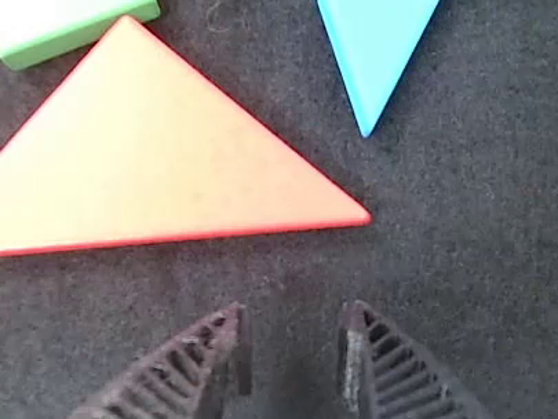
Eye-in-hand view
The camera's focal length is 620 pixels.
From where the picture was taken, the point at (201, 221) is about 13 centimeters away.
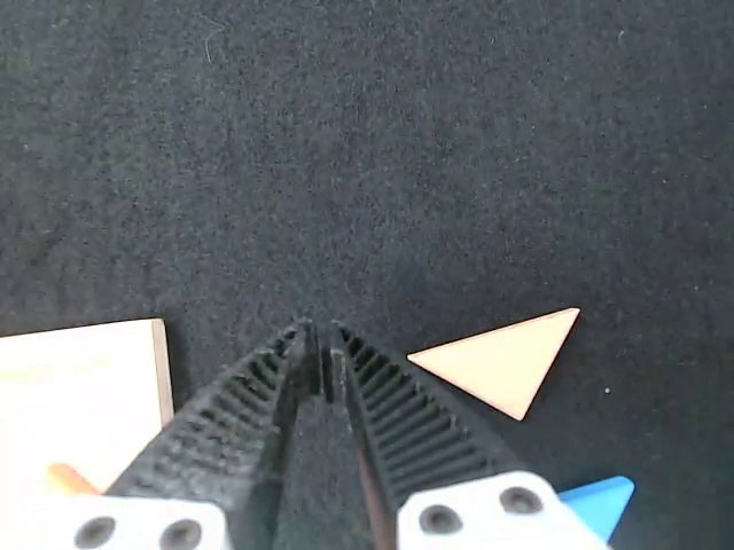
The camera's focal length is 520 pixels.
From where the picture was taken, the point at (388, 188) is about 16 centimeters away.
